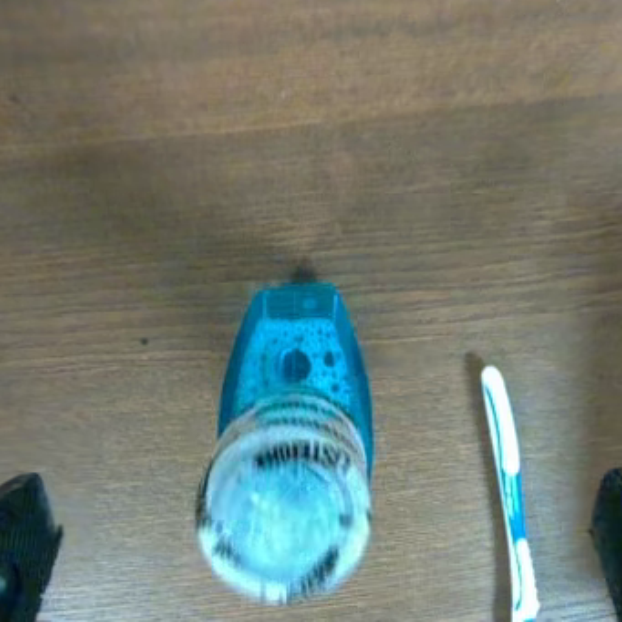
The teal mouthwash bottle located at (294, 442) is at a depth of 4 inches.
